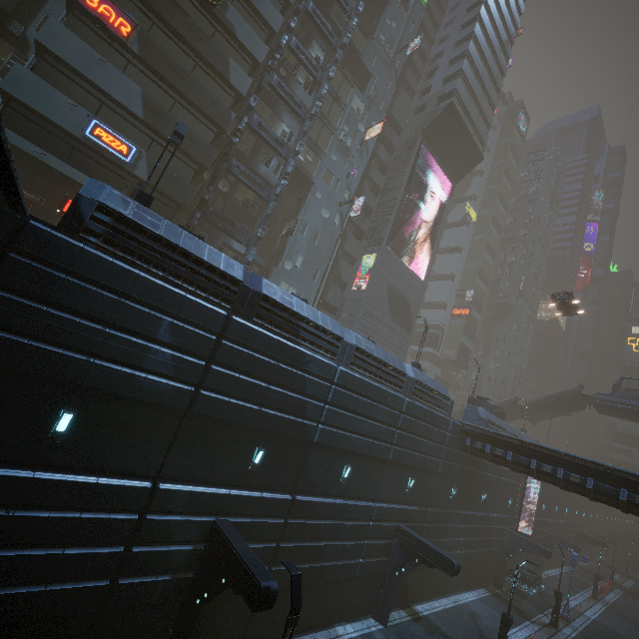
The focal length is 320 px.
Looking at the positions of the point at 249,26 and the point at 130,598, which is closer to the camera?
the point at 130,598

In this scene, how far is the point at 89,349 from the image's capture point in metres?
8.98

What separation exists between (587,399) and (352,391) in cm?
4002

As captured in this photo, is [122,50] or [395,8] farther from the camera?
[395,8]

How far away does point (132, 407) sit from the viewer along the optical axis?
32.5 feet

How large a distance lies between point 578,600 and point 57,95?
5880cm

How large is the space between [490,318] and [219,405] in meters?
74.6

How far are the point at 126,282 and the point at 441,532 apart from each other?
24.8 metres

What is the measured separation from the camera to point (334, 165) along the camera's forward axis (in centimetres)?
3098

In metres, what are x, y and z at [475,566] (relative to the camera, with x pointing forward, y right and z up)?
(26.52, 12.97, -20.51)

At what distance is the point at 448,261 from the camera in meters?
61.8

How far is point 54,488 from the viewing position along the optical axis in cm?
863

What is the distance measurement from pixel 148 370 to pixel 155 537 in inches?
214

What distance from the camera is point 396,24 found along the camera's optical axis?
35781 millimetres

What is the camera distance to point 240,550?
1015cm

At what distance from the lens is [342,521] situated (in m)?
15.9

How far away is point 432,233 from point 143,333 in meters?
39.6

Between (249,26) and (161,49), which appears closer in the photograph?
(161,49)

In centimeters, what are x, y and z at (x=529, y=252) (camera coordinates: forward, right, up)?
(7231, 4757, 1525)

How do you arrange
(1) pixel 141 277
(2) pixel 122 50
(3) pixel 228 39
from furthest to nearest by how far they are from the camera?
(3) pixel 228 39 → (2) pixel 122 50 → (1) pixel 141 277

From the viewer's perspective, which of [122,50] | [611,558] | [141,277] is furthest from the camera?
[611,558]

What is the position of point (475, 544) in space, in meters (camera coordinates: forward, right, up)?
(25.81, 12.62, -18.19)

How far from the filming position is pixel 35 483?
838cm
